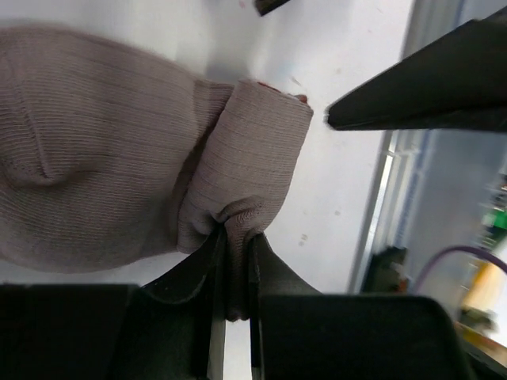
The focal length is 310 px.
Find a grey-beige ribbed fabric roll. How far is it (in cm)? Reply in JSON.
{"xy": [131, 153], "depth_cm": 11.0}
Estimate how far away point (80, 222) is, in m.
0.10
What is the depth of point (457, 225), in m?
0.49
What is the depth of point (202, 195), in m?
0.13
